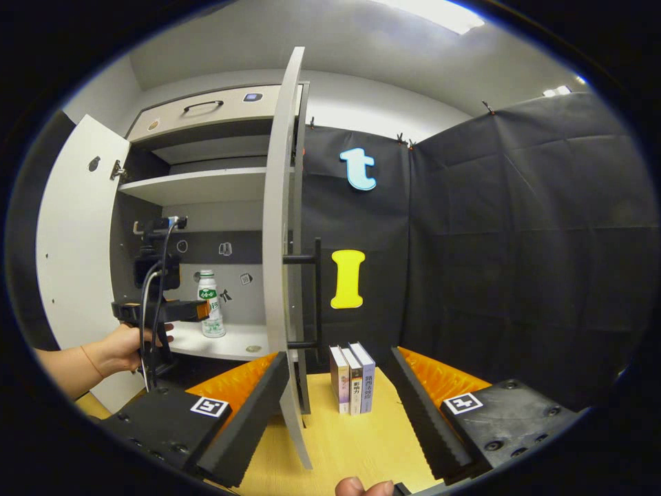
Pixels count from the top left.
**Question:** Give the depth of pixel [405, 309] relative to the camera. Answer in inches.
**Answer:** 44 inches

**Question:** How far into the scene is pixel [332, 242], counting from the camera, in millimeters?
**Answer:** 1053 millimeters

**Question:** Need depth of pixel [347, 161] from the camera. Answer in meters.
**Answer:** 1.09 meters

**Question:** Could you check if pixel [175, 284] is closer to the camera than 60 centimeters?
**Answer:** yes

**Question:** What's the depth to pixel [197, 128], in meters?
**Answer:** 0.40 meters

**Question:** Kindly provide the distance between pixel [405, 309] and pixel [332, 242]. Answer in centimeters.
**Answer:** 58 centimeters

